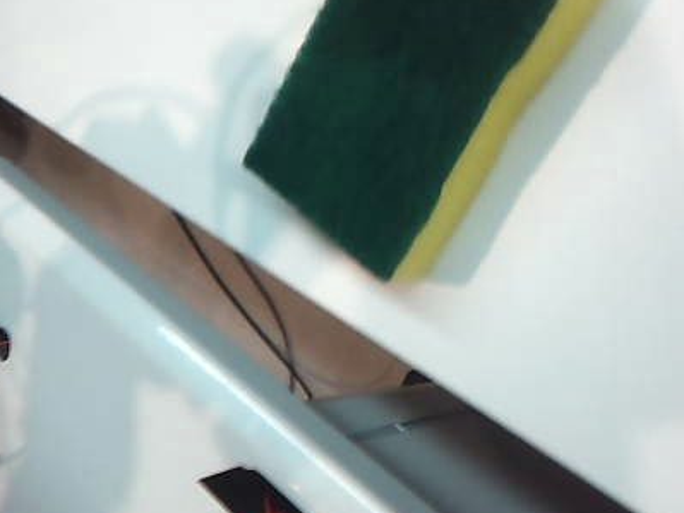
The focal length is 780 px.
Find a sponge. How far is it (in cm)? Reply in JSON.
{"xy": [431, 71], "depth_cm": 22.3}
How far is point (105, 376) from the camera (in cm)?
38.9
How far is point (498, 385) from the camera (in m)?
0.243
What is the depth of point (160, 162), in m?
0.346
